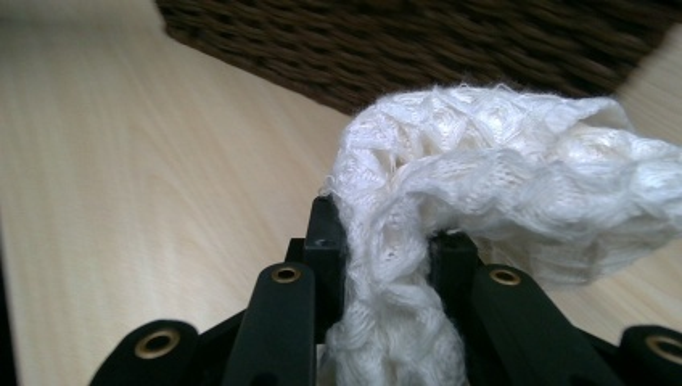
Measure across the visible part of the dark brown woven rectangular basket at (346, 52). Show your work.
Real span ≈ 22.5 cm
Edge pixels: (213, 56), (645, 56)
Span in pixels = 645 − 213 = 432 px
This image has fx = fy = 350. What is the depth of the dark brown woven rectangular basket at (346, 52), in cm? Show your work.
Distance from the camera = focal length × real span / span in pixels = 350 × 22.5 / 432 = 18.2 cm
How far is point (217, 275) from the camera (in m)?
0.151
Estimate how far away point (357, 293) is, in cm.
7.7
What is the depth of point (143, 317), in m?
0.141
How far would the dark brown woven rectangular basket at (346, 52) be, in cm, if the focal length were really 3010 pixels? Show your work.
Distance from the camera = focal length × real span / span in pixels = 3010 × 22.5 / 432 = 156.8 cm
